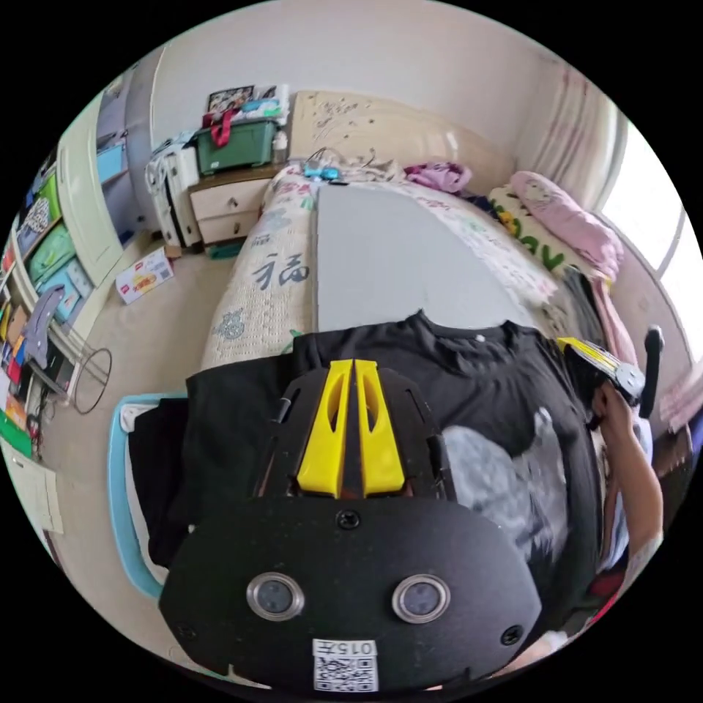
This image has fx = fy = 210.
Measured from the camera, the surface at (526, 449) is 8.7 inches away.
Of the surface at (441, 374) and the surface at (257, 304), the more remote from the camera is the surface at (257, 304).
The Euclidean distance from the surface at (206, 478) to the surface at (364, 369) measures 8.5 inches.
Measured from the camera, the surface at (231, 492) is 6.5 inches away.
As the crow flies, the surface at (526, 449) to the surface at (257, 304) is 19.4 inches.
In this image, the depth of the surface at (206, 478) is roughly 6.6 inches.
